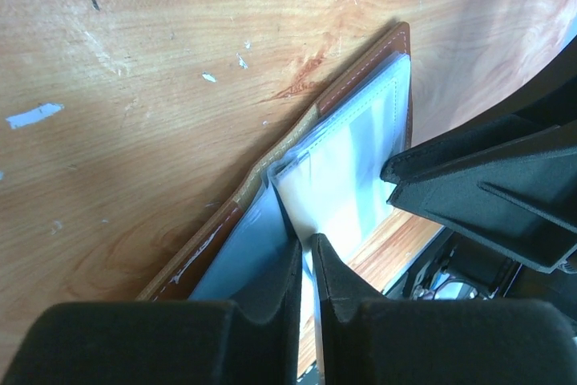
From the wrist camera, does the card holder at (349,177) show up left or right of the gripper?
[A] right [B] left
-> A
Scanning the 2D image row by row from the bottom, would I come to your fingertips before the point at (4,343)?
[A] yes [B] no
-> B
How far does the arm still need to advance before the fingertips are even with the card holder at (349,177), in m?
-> 0.018 m
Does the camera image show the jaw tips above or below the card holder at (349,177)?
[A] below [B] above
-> A
